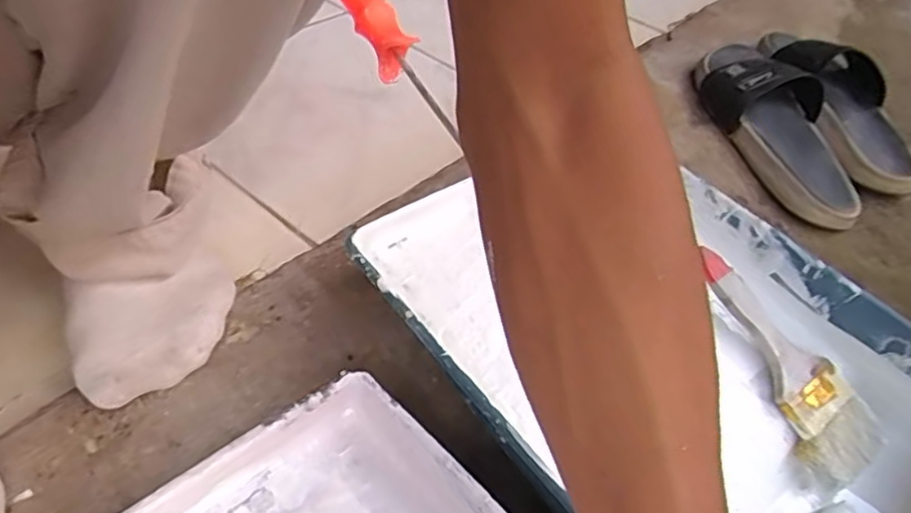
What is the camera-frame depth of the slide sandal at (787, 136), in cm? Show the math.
Edges: (719, 48), (856, 221)
Real size across the view ≈ 22.9 cm
Size in pixels = √((856 - 719)² + (221 - 48)²) = 221 px
Focal length ≈ 640 px
Depth = focal length · real size / size in pixels = 640 · 22.9 / 221 = 66.3 cm
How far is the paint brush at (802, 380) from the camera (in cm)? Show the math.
Edges: (700, 247), (871, 460)
Real size across the view ≈ 19.3 cm
Size in pixels = √((871 - 700)² + (460 - 247)²) = 273 px
Depth = focal length · real size / size in pixels = 640 · 19.3 / 273 = 45.2 cm
